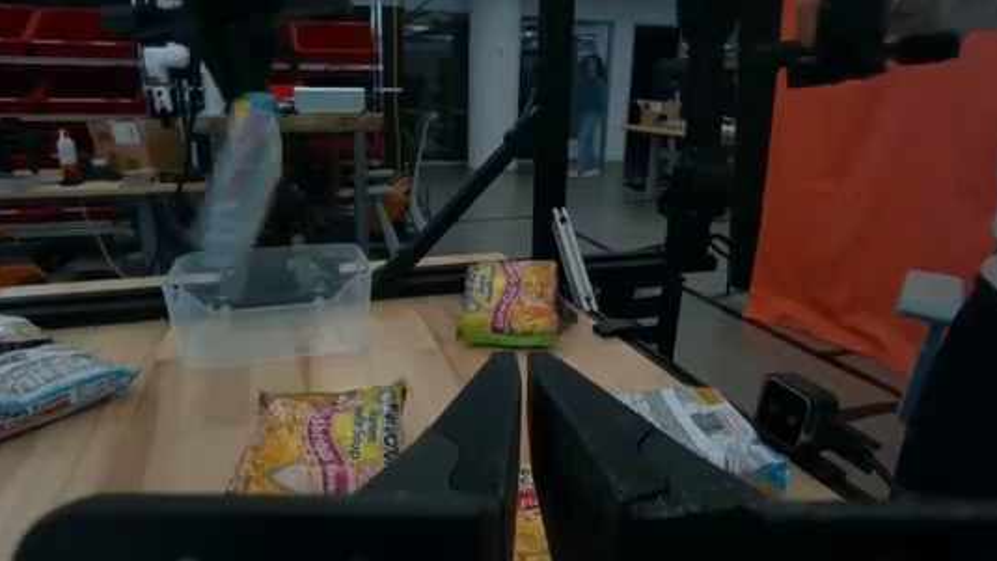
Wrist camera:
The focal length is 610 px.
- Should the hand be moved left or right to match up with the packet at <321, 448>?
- left
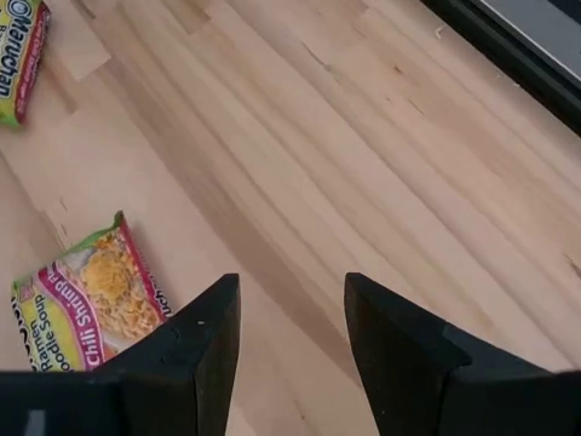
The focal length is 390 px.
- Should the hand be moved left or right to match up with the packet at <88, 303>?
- left
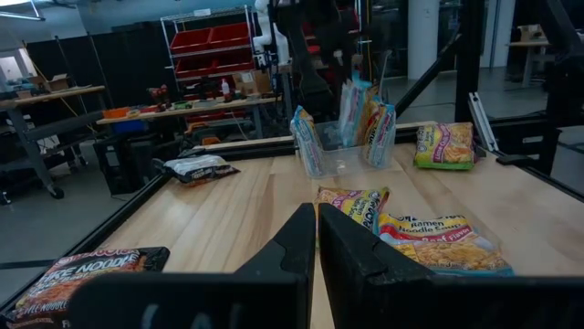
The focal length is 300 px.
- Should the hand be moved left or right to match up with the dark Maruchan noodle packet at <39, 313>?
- left
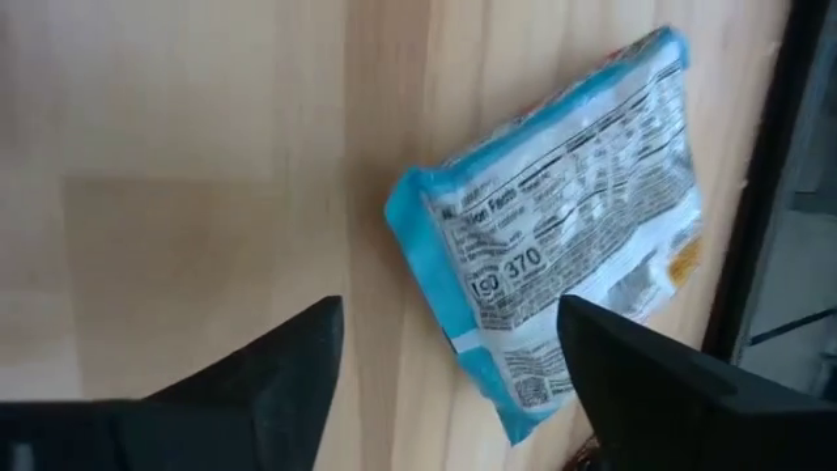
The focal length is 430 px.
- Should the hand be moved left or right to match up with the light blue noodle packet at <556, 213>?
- right
